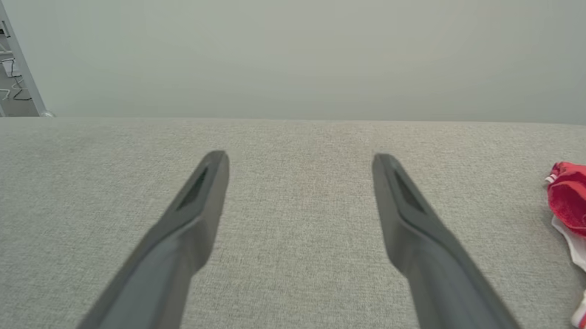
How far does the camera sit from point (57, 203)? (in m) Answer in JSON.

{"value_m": 0.333}

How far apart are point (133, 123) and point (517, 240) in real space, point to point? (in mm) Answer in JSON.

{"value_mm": 455}

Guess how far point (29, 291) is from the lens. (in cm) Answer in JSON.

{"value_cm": 25.8}

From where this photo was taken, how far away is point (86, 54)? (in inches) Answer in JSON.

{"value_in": 28.5}

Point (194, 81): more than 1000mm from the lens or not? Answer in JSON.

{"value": false}

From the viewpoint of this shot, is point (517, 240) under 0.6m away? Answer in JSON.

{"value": true}

